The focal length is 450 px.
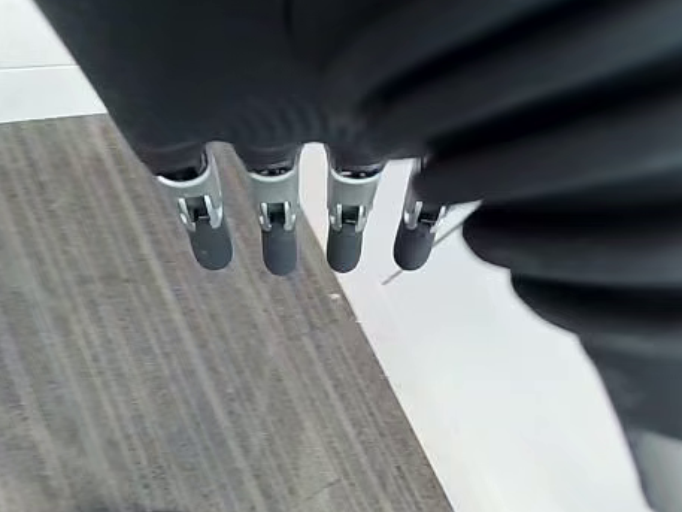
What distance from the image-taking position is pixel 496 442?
57.3 centimetres

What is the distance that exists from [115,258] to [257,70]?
588mm

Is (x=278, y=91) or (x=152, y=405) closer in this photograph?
(x=278, y=91)

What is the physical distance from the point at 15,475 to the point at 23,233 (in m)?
0.277

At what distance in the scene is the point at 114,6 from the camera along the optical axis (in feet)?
0.193

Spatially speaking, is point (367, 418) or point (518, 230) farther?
point (367, 418)

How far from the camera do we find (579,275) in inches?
2.65

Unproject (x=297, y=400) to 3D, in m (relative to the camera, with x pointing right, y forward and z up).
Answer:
(-0.060, 0.614, -0.199)

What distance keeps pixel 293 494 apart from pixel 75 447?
0.263 metres

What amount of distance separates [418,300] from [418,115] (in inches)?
22.07

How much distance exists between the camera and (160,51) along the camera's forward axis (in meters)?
0.066

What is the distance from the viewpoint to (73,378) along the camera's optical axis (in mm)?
512

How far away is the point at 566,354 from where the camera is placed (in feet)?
1.501

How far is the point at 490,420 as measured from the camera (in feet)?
1.874

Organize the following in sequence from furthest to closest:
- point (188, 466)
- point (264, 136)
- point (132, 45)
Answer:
point (188, 466), point (264, 136), point (132, 45)

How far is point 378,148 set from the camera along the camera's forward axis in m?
0.079

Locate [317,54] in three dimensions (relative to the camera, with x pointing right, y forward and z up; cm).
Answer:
(-0.3, 6.4, 2.8)

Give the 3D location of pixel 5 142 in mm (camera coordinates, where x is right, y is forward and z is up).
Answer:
(-433, 582, 146)

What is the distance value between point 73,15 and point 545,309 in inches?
3.32

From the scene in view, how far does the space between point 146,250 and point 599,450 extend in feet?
1.900

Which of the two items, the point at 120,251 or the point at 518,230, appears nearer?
the point at 518,230

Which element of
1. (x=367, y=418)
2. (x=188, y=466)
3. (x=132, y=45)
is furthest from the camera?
(x=367, y=418)

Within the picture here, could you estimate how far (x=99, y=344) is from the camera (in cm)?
53.7
